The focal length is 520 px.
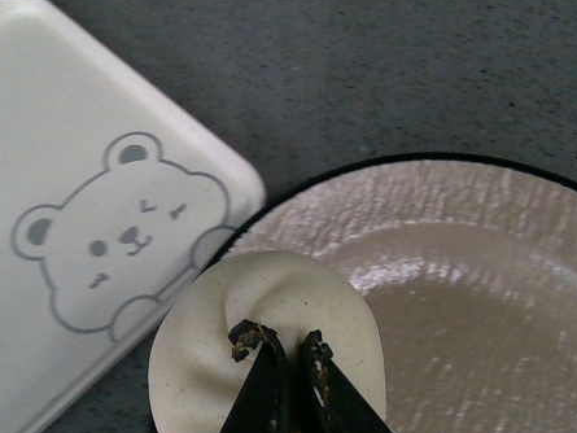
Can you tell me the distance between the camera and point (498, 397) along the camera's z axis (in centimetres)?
21.1

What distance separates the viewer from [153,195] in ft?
0.950

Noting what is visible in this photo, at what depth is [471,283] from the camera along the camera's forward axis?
0.756ft

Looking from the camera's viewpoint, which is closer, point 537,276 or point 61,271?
point 537,276

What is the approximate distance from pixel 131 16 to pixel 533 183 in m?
0.287

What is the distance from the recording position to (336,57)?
334 millimetres

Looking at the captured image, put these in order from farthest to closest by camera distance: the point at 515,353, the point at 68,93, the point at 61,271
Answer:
1. the point at 68,93
2. the point at 61,271
3. the point at 515,353

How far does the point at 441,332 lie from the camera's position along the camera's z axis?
0.733 ft

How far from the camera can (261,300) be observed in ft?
0.340

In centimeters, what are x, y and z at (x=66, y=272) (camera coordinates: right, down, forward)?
(-12.0, 3.0, 26.8)

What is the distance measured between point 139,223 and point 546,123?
0.231 metres

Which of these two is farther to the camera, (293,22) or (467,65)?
(293,22)

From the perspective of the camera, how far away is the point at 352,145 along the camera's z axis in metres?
0.300

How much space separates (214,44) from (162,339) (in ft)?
0.911

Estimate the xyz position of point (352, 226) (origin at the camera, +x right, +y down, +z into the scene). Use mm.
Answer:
(27, 5, 229)

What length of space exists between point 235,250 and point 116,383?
93 millimetres

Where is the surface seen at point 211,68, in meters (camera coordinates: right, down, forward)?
(-0.050, -0.096, 0.337)

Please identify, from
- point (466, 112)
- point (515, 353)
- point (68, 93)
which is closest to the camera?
point (515, 353)

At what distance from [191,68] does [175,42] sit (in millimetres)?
28

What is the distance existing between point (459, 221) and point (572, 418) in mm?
89

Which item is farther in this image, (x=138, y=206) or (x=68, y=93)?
(x=68, y=93)

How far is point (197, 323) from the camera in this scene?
0.106m

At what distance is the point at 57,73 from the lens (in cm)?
34.6
